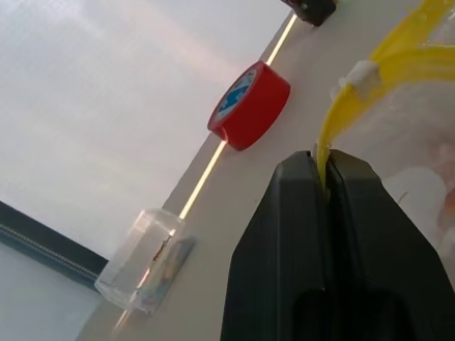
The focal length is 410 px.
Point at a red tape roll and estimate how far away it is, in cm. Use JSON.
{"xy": [249, 108], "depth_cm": 48.2}
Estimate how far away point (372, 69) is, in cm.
8.7
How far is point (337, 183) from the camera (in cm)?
7.6
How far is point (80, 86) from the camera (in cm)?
79.1
